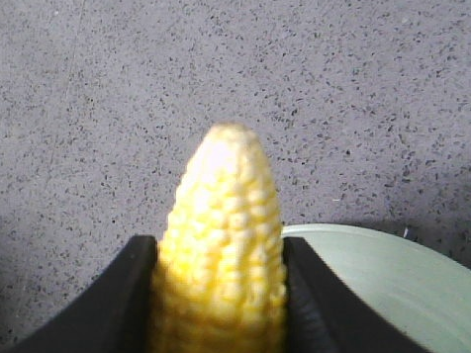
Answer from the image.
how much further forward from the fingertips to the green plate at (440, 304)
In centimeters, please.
4.9 centimeters

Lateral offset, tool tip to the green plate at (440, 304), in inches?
right by 3.3 inches

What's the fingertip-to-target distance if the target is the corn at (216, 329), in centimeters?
3.3 centimeters

